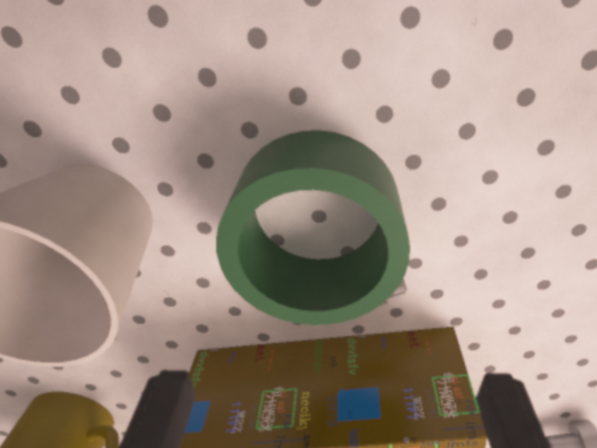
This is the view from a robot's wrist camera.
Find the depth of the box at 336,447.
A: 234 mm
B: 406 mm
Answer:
A
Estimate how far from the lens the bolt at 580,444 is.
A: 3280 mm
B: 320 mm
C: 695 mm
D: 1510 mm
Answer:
B
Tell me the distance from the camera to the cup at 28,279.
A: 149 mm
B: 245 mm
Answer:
B
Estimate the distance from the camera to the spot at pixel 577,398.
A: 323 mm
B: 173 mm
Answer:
A
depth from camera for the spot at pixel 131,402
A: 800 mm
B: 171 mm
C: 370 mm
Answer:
C
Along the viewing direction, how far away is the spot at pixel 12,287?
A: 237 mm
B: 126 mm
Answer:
A
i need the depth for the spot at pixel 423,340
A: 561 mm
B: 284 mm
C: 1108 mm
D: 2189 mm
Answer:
B
